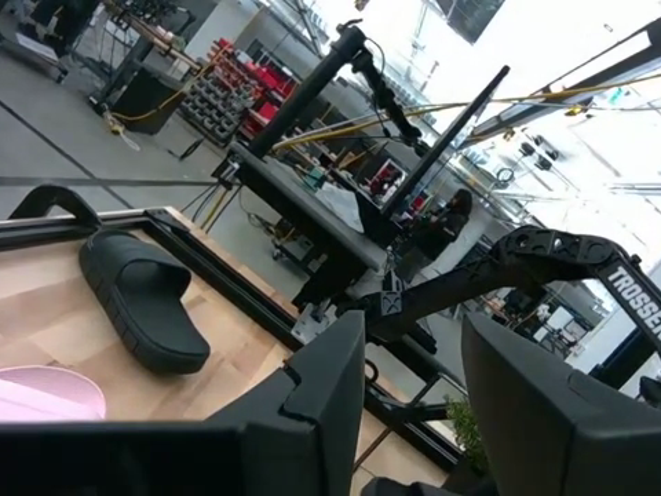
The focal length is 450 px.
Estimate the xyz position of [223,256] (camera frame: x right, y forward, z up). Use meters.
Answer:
(-0.194, 0.846, -0.017)

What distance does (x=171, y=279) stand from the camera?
0.549 m

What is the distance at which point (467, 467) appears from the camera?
610 mm

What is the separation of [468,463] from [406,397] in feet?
0.789

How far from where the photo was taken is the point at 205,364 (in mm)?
533

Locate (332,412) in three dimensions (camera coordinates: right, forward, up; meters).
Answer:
(0.000, 0.065, -0.024)

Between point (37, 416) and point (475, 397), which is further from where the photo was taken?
point (37, 416)

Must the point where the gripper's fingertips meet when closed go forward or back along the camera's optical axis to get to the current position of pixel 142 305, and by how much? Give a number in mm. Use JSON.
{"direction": "forward", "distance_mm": 390}

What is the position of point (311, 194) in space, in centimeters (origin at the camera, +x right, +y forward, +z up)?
(-4.6, 119.6, 14.0)

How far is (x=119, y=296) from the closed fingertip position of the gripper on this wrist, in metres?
0.451

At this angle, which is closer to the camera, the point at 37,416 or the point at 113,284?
the point at 37,416

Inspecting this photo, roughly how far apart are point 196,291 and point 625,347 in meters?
0.680

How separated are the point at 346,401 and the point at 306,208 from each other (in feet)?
3.321

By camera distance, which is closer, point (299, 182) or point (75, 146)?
point (299, 182)

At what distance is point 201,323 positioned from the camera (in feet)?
1.983

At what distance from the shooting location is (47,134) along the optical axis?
3.115 metres

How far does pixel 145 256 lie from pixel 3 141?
2767 mm

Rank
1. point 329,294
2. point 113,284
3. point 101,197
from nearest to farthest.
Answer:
point 113,284, point 329,294, point 101,197

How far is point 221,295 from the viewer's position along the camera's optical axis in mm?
714

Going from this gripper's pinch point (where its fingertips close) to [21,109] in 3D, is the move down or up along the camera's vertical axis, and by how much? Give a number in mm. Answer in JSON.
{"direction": "up", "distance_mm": 940}

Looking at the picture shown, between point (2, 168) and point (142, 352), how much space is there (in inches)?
99.75

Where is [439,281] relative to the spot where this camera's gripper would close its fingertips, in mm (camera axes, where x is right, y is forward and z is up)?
(138, 525, -29)

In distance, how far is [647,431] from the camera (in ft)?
0.136

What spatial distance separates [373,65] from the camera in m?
1.114

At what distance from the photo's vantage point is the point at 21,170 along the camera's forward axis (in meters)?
2.546

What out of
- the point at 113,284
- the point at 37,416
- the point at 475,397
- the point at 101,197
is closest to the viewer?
the point at 475,397

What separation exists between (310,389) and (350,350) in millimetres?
16
